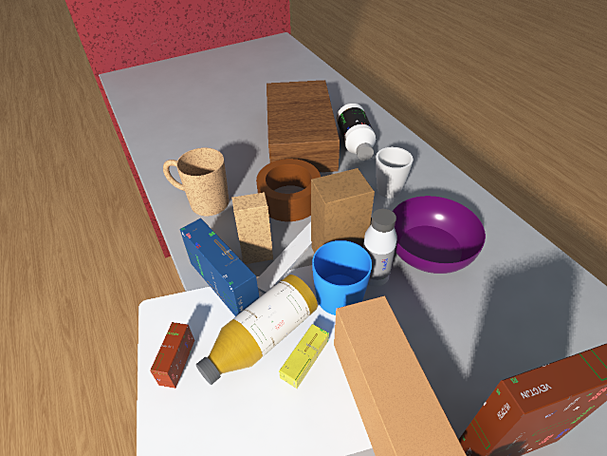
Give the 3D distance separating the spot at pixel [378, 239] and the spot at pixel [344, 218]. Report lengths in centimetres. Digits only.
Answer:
5
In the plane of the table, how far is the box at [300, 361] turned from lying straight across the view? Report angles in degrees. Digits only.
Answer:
58
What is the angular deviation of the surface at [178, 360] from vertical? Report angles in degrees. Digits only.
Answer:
1
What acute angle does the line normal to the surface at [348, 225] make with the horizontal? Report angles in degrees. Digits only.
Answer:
0
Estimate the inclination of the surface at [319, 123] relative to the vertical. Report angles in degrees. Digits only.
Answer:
90
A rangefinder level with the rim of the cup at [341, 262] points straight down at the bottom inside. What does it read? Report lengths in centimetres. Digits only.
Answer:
7
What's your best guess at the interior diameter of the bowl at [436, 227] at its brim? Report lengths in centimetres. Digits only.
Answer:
13
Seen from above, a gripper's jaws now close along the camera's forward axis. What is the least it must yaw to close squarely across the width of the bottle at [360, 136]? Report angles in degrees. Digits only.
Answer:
82
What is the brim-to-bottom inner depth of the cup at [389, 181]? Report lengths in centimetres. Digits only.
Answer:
6
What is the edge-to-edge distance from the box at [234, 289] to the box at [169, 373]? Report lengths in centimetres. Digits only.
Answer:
6
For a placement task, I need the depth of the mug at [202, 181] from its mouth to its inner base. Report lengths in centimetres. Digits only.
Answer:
9
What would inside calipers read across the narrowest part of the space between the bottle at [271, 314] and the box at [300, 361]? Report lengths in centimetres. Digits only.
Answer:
1
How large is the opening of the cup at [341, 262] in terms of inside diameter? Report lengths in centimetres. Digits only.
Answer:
7
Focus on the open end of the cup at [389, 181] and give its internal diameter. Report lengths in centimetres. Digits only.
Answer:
5
